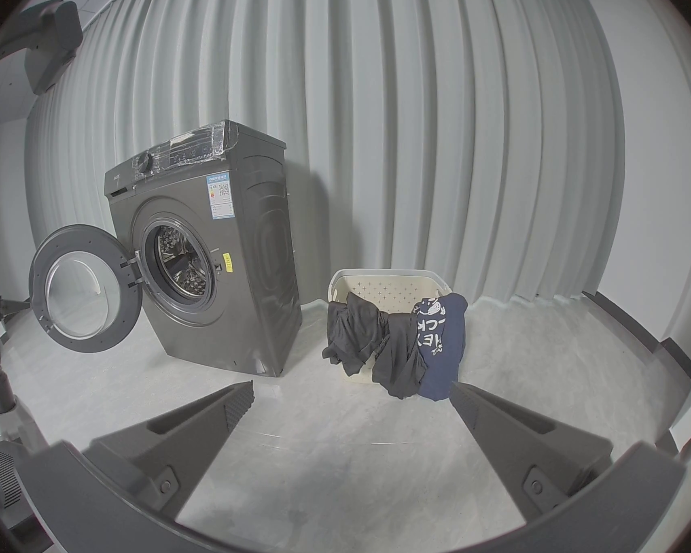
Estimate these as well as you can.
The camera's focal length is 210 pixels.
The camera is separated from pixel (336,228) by 0.993 meters.
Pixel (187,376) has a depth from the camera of 0.703 meters.
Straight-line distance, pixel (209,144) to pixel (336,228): 0.667 meters.
